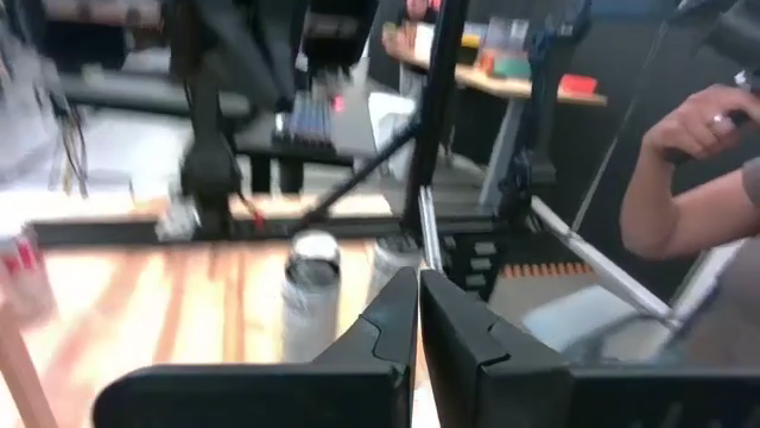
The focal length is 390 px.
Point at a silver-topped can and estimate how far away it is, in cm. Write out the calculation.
Location: (312, 265)
Endpoints: (282, 296), (339, 296)
Size in pixels = 339 - 282 = 57 px
Actual size ~ 5.3 cm
Depth = focal length * actual size / size in pixels = 390 * 5.3 / 57 = 36.3 cm
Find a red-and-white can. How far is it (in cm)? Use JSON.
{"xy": [25, 281], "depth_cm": 43.8}
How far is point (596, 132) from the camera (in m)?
2.439
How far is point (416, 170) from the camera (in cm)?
69.2
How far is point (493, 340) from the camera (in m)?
0.065
